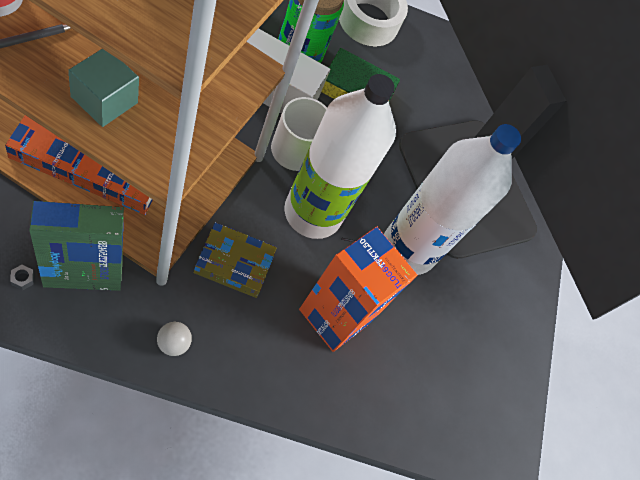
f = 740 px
> Could you check if the monitor at (563, 128) is closer to the camera than 70 centimetres?
1) No 2) Yes
1)
> 47 centimetres: is the spot at (240, 251) farther than that from the camera?
1) Yes 2) No
1)
> For the cube at (103, 86) and the spot at (404, 90), whose distance to the camera is larger?
1) the cube at (103, 86) 2) the spot at (404, 90)
2)
> How far does the camera sit from the box at (78, 245)?
1) 83 centimetres 2) 182 centimetres
1)
